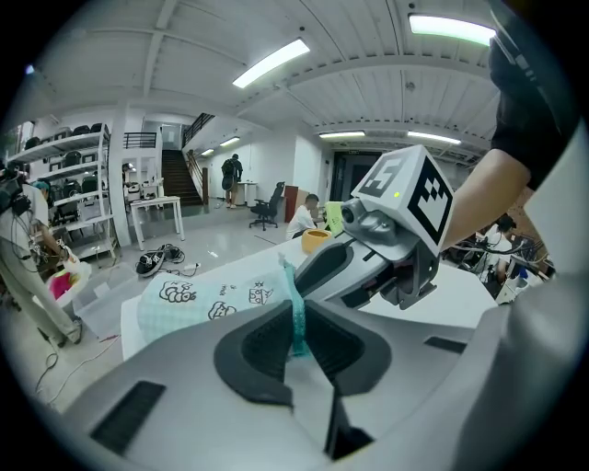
point (399, 132) range from camera: 2.7m
nearer item, point (314, 184) vs point (236, 115): point (236, 115)
point (348, 171) camera depth: 5.0m
further back: point (259, 262) or point (170, 177): point (170, 177)
camera-to-point (256, 198) distance: 4.3m
point (259, 262) to point (314, 184) dist: 4.4m
